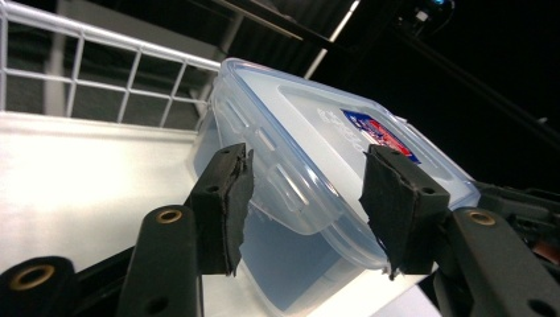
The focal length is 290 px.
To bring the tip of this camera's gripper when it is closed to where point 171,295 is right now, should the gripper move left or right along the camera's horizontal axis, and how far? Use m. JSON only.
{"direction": "left", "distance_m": 0.029}

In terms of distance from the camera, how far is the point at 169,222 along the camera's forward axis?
0.07 metres

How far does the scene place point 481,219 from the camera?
0.07 meters

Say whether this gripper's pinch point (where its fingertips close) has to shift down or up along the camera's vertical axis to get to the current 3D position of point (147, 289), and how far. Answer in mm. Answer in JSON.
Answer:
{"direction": "down", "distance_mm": 21}

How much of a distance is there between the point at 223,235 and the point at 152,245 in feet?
0.07

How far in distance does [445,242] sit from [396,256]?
0.052 ft

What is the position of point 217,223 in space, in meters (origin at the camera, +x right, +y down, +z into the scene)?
(-0.017, 0.017, 0.077)

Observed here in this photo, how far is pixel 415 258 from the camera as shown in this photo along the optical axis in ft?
0.25

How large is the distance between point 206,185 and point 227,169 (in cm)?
1.1

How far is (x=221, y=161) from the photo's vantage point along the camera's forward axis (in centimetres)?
9.6

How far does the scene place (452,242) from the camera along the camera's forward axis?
0.06m

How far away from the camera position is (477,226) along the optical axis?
62 mm

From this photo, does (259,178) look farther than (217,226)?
Yes

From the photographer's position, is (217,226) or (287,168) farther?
(287,168)

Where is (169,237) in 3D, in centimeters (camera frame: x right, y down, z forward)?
(-2.4, 1.7, 6.3)

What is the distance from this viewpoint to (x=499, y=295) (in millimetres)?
46

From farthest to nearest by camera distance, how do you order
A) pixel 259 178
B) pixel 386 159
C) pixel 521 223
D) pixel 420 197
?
pixel 521 223 > pixel 259 178 > pixel 386 159 > pixel 420 197

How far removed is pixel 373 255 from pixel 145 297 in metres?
0.08

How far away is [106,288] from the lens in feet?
0.20

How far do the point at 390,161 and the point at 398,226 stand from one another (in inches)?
0.81

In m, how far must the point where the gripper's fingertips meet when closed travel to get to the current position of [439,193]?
0.05

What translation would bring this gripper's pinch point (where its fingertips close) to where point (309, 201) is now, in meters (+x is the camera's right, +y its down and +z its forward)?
(0.001, 0.014, -0.005)

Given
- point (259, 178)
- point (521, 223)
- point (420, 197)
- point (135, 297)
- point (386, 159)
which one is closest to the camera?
point (135, 297)

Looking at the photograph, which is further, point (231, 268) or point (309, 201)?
point (309, 201)

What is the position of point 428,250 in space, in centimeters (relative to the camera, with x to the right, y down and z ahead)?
(3.9, 2.4, 7.6)

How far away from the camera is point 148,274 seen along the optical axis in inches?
2.11
